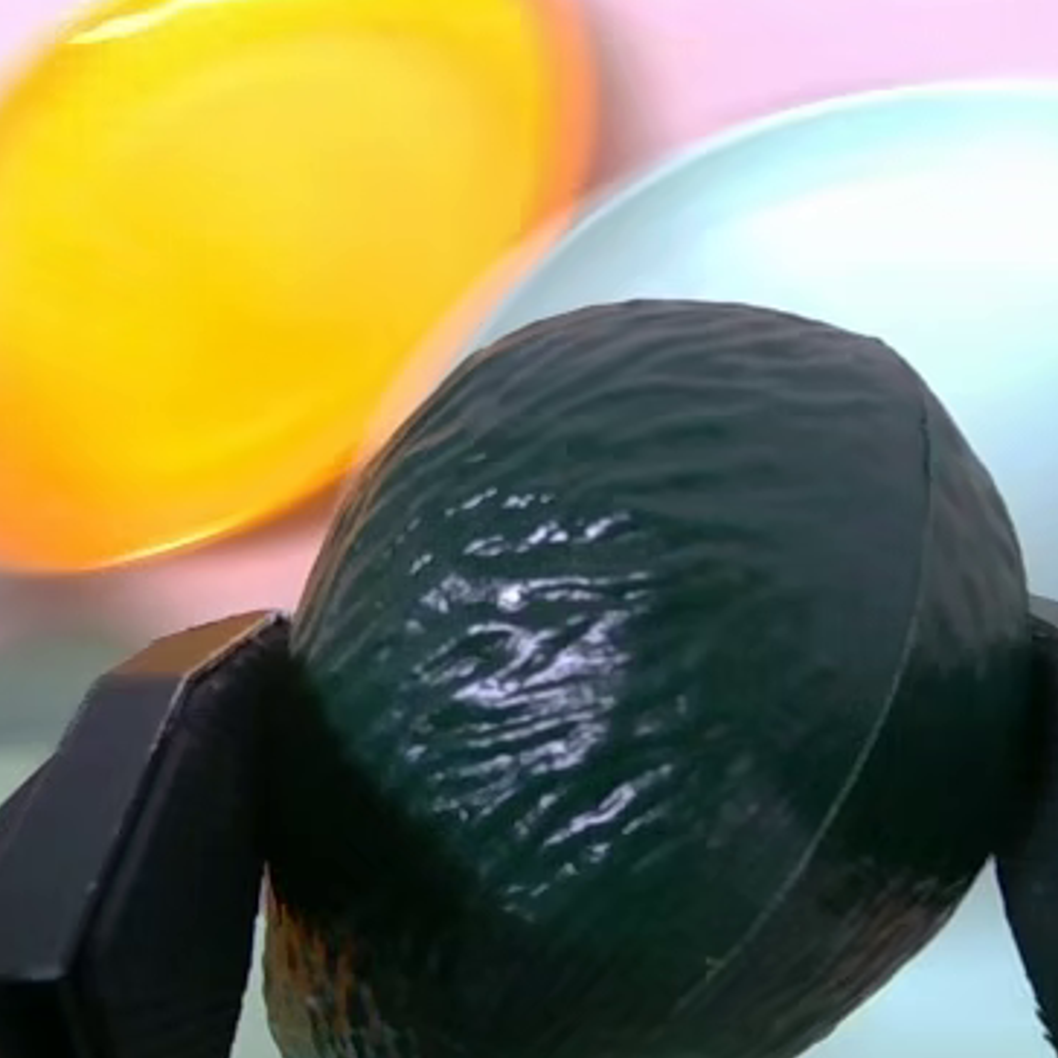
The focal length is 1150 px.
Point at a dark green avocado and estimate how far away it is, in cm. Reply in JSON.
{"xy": [652, 731], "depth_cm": 7.1}
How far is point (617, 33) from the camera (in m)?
0.27
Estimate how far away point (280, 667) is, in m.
0.09
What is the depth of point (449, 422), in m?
0.09
